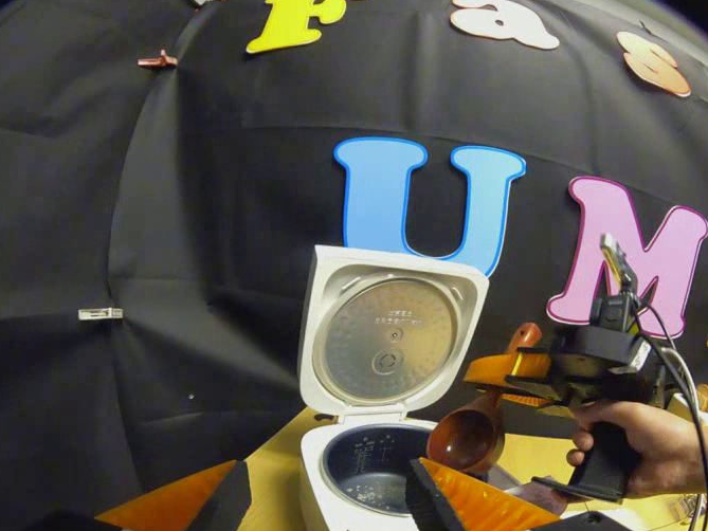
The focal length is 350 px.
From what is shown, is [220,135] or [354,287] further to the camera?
[220,135]

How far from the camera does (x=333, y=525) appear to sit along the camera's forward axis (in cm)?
20.8

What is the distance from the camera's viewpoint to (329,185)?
1.974ft

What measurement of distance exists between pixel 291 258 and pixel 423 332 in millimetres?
320

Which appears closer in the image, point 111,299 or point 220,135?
point 111,299

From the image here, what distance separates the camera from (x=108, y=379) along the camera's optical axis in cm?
53.6

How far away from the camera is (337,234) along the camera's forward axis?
2.001 feet

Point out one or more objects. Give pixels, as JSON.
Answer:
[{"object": "open white rice cooker", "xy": [373, 518]}]

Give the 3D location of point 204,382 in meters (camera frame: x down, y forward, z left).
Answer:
(0.301, 0.690, 0.348)

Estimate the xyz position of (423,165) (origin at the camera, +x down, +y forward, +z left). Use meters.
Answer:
(-0.199, 0.558, -0.121)

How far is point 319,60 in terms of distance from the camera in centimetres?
58.1

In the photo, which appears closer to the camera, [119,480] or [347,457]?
[347,457]

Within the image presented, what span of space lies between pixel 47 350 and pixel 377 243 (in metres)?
0.662

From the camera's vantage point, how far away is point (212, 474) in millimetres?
106

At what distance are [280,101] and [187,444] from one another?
2.968ft

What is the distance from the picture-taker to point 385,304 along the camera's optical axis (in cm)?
39.6

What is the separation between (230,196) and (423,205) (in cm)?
38.2

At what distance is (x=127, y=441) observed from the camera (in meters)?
0.526
